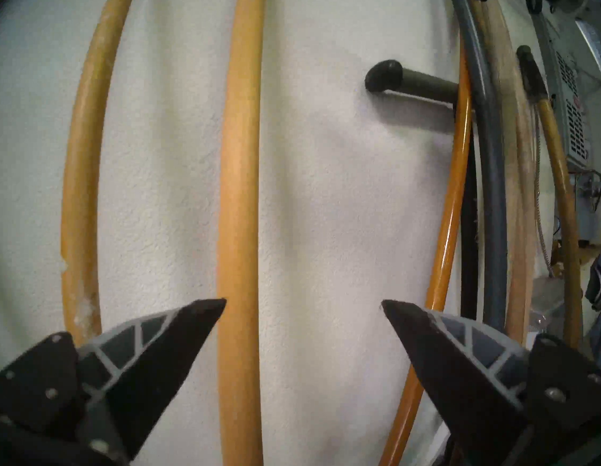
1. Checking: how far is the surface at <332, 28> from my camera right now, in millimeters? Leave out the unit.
326
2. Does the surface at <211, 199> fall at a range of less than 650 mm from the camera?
Yes
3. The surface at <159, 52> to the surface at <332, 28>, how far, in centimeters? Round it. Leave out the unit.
23
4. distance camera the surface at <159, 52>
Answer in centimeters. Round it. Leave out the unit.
25
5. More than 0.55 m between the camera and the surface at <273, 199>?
No
